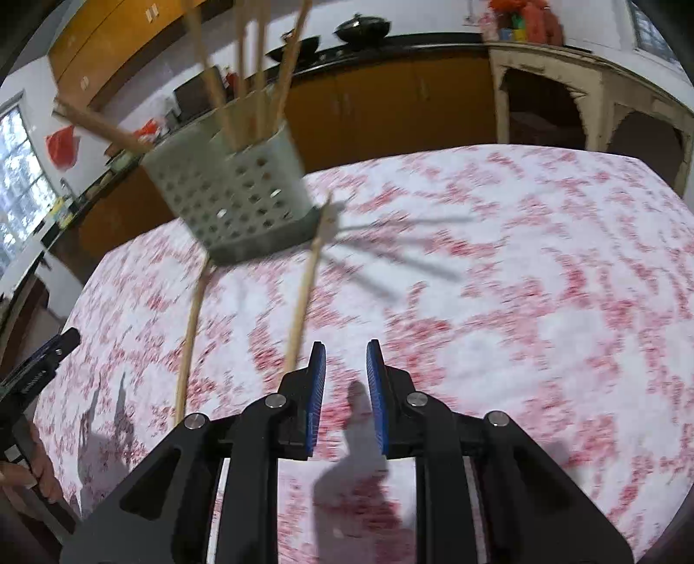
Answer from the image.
- Please estimate how far the point at (381, 241) lies from the point at (371, 116).
(A) 120.8 cm
(B) 56.2 cm
(C) 82.4 cm
(D) 38.4 cm
- A
- Please estimate how far the point at (270, 115) lies from the point at (514, 394).
(A) 48.0 cm
(B) 24.4 cm
- B
- Please estimate how far the point at (292, 119) lies from the point at (276, 293).
(A) 82.8 cm
(B) 192.9 cm
(C) 126.4 cm
- C
